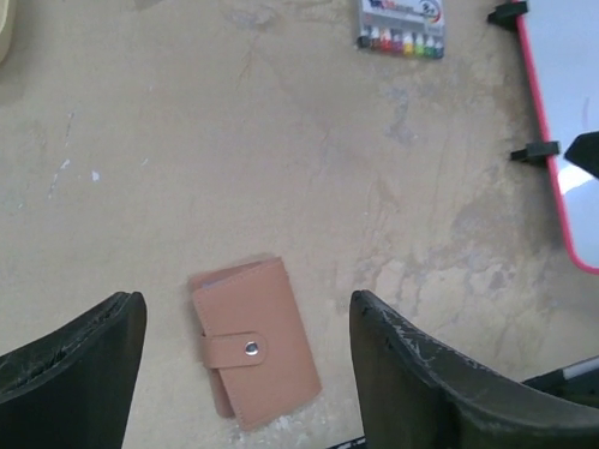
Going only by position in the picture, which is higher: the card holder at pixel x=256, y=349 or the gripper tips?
the gripper tips
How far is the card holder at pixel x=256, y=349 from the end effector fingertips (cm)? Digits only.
23.3
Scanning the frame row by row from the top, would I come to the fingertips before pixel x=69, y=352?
yes
